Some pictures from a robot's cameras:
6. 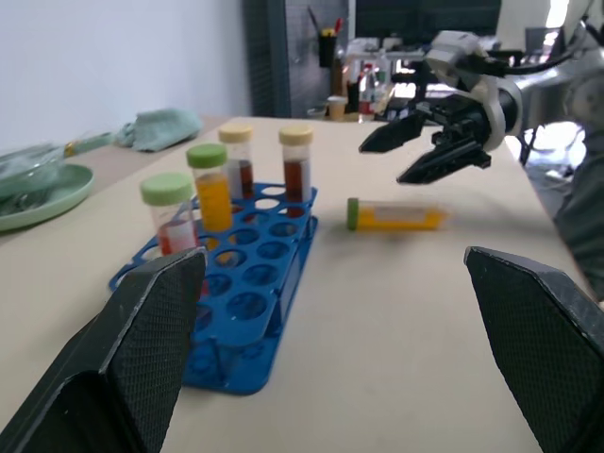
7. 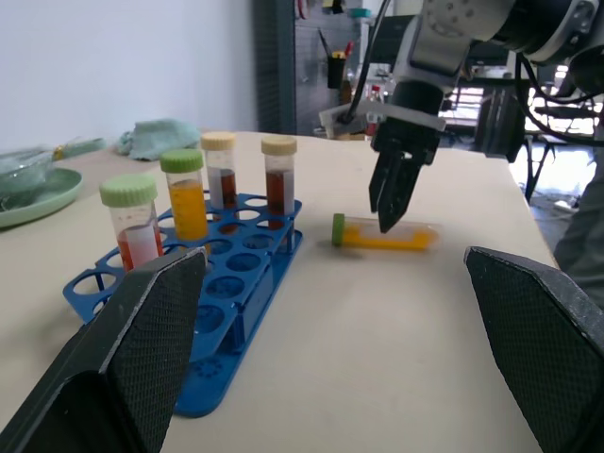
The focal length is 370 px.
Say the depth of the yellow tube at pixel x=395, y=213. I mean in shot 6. 40.4 centimeters
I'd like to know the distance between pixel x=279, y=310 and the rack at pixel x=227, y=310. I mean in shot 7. 7.6 centimeters
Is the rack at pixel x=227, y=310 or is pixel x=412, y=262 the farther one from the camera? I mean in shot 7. Pixel x=412, y=262
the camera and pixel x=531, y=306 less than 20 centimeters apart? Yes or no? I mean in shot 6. Yes
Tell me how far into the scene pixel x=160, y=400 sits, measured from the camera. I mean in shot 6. 7.1 centimeters
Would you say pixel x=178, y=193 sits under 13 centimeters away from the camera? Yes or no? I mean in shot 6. No
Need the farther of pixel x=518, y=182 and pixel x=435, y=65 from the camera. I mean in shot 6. Pixel x=518, y=182
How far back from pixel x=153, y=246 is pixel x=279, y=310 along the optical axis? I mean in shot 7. 5.0 centimeters
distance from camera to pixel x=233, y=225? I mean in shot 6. 34.7 centimeters
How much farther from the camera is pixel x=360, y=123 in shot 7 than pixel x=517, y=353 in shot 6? 27.2 centimeters
